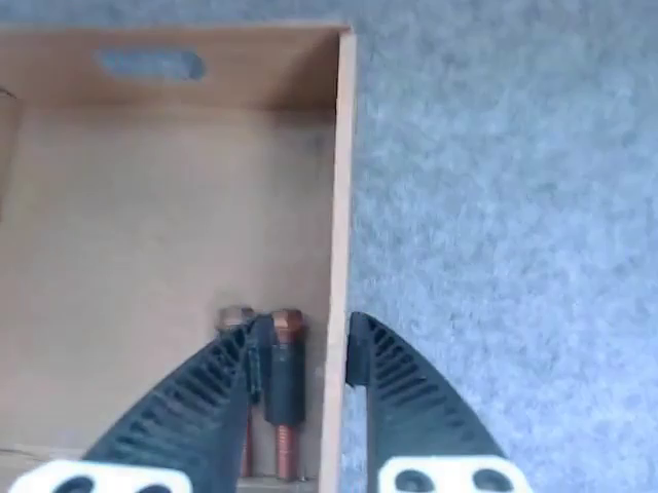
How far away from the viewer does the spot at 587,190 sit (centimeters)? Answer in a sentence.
Measured from the camera, the spot at 587,190 is 21.2 centimetres away.
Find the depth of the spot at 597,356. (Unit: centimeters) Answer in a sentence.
The camera sees the spot at 597,356 at a depth of 20.4 centimetres.
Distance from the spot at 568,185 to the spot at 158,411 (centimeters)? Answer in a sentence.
The actual distance between the spot at 158,411 and the spot at 568,185 is close to 20.3 centimetres.
